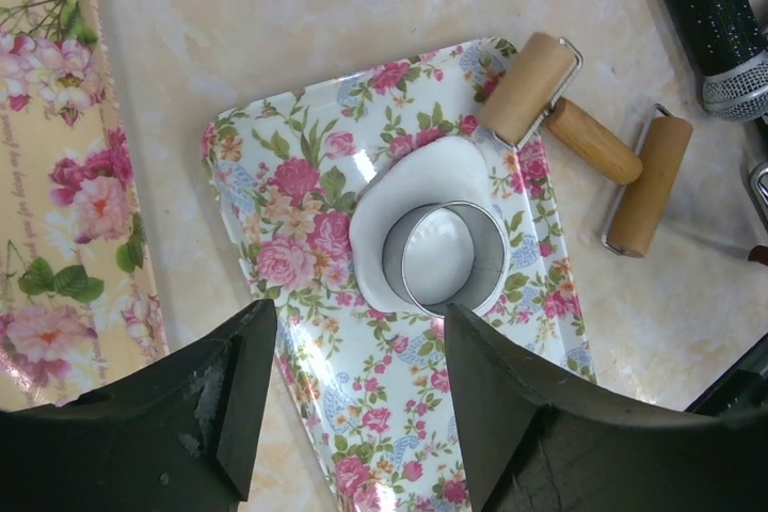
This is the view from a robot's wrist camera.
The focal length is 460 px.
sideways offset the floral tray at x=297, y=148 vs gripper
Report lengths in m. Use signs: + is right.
-0.035

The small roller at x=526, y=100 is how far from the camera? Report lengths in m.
0.282

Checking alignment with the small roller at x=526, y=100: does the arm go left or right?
right

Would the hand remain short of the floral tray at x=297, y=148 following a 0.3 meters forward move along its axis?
no

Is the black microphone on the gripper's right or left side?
right

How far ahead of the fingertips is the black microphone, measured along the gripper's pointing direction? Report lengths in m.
0.241

